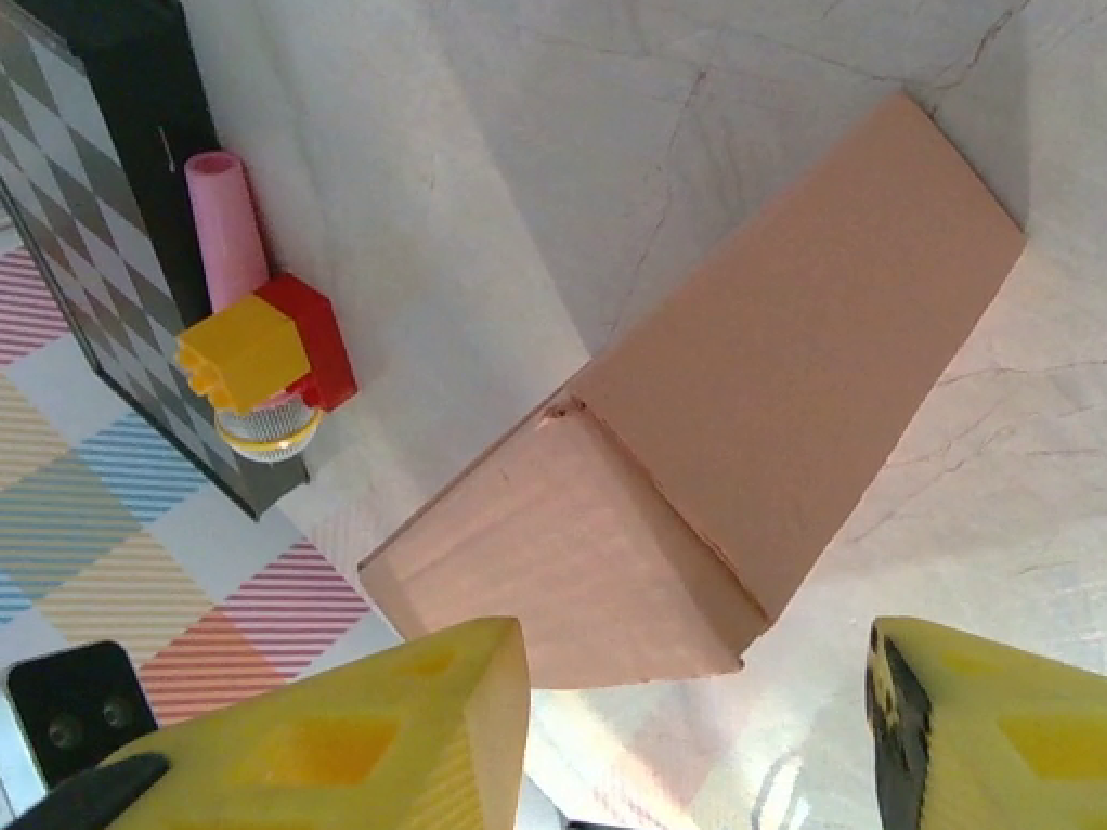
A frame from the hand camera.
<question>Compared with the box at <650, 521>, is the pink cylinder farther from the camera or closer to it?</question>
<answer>farther</answer>
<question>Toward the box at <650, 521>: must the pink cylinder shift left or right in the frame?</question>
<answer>right</answer>
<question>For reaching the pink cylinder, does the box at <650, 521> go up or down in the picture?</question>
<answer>up</answer>
